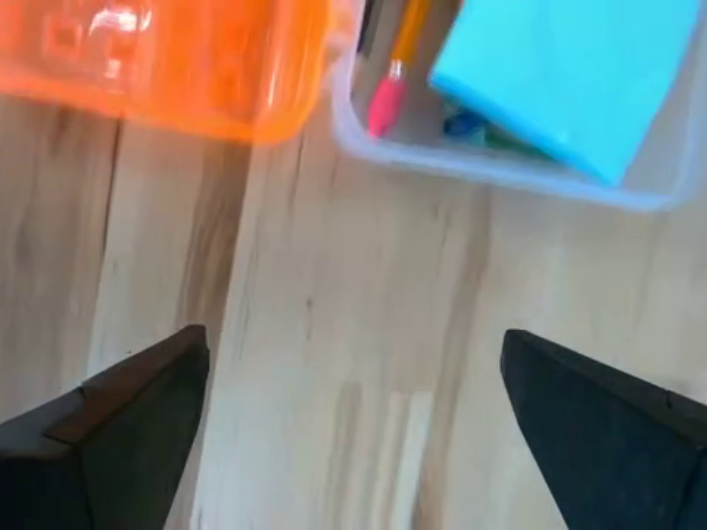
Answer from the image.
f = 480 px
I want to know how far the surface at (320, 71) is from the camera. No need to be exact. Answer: 18 centimeters
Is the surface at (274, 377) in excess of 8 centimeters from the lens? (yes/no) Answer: yes
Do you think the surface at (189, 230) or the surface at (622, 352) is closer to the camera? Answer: the surface at (189, 230)
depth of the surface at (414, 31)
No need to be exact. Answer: 18 centimeters
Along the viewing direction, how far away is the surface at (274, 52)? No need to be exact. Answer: 17 centimeters
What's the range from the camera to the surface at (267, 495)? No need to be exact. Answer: 18 centimeters
